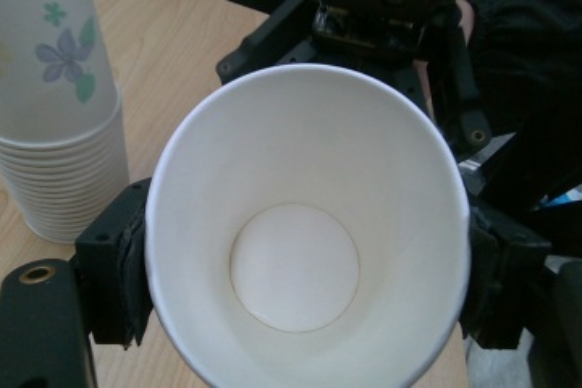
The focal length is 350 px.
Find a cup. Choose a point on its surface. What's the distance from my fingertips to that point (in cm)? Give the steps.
Where the fingertips would meet: at (283, 217), depth ≈ 11.4 cm
Cup: at (299, 162), depth ≈ 11.1 cm
Ahead = object depth − fingertip depth = 11.1 − 11.4 = -0.3 cm
Right of the fingertips ≈ 0.5 cm
Down from the fingertips ≈ -1.7 cm
Distance = √(ahead² + right² + down²) = √((-0.3)² + 0.5² + (-1.7)²) = 1.8 cm
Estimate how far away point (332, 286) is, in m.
0.118
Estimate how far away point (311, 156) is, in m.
0.107
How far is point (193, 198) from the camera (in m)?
0.093
